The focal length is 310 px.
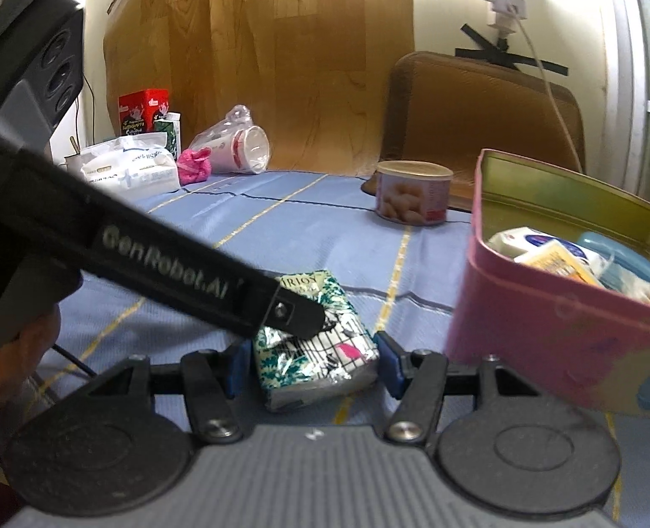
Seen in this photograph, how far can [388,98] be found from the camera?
1.681ft

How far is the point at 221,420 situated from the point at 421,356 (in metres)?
0.065

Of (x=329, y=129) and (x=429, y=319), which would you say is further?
(x=329, y=129)

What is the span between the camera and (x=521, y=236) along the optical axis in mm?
234

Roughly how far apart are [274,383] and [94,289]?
0.200m

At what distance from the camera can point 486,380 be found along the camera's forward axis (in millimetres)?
74

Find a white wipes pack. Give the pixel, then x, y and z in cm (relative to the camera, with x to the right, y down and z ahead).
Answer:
(130, 165), at (-29.5, -15.1, 39.5)

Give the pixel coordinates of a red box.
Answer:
(143, 108)

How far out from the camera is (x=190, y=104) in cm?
61.5

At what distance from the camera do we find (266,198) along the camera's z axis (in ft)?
1.310

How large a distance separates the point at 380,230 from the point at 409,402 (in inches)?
9.73

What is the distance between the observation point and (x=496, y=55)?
0.416 metres

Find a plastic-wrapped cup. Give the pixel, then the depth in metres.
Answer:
(240, 146), 0.515 metres

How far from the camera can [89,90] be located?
0.638 metres

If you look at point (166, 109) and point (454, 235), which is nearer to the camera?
point (454, 235)

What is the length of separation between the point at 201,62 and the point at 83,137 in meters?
0.506

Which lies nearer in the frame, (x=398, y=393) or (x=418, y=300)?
(x=398, y=393)

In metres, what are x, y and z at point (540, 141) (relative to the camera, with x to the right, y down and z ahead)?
(0.371, -0.207, 0.413)

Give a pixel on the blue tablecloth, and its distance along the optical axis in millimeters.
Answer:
(304,219), 329 millimeters

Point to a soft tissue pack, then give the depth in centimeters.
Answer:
(316,342), 12.5 centimeters

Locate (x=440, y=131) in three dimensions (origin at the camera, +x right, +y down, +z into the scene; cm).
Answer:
(20.1, -22.7, 48.1)

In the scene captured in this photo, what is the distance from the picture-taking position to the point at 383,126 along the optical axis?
0.545 metres
